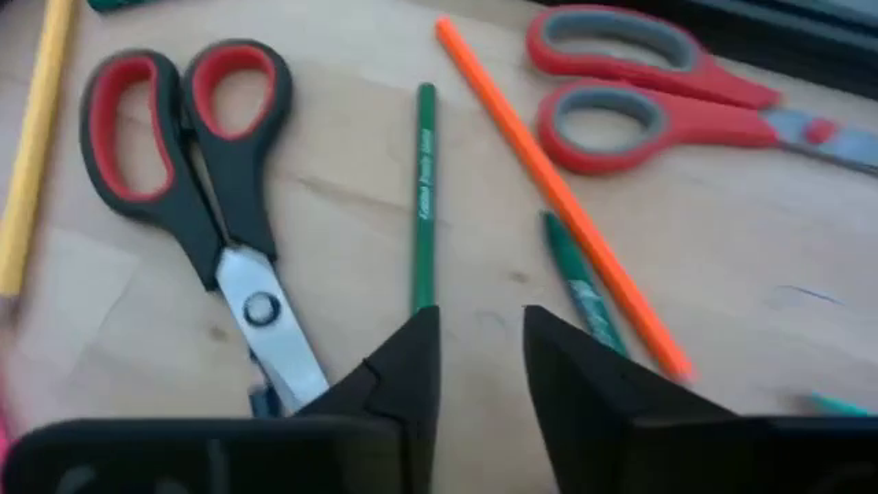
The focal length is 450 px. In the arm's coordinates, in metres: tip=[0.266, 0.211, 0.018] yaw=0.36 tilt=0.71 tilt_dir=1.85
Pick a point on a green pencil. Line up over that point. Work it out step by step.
Green pencil: pixel (423, 194)
Spot straight below the gripper: (468, 350)
Gap right in the picture ≈ -0.015 m
Gap up in the picture ≈ 0.053 m
Picture right, in the arm's axes = (cos(yaw), sin(yaw)) = (cos(0.36), sin(0.36)) = (0.936, 0.352)
Picture up, in the arm's axes = (-sin(yaw), cos(yaw)) = (-0.352, 0.936)
Move = gap right × picture right + gap up × picture up = -0.015 × (0.936, 0.352) + 0.053 × (-0.352, 0.936) = (-0.033, 0.044) m
Goal = tip + move = (0.266, 0.211) + (-0.033, 0.044) = (0.233, 0.255) m
Distance to move = √((-0.033)² + 0.044²) = 0.055 m
Lined up already (within 0.02 m)? 0.055 ≥ 0.02, so no
